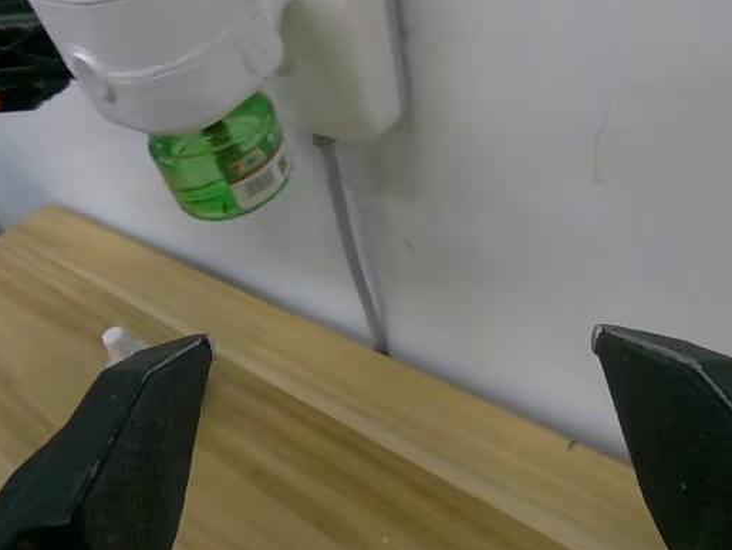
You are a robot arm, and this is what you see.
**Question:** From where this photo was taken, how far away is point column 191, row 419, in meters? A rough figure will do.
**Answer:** 0.09

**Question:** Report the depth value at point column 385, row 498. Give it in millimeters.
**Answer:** 286

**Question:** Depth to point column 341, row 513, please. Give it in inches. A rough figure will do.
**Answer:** 11

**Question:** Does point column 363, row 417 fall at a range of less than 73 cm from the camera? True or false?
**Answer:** True

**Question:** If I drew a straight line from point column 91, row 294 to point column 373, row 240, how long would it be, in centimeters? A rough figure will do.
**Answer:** 27

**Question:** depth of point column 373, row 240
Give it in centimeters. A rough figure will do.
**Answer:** 34

